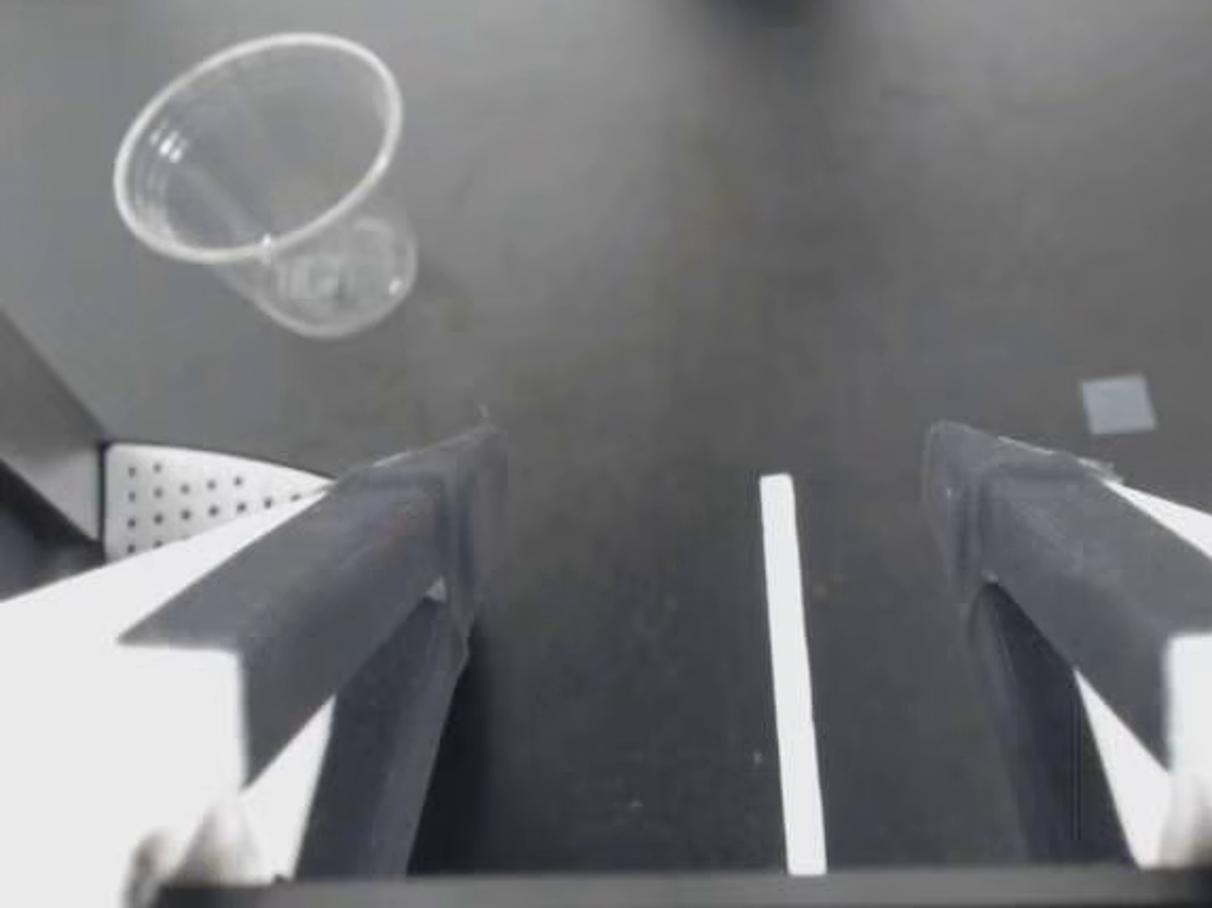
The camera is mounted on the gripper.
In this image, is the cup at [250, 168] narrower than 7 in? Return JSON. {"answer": true}
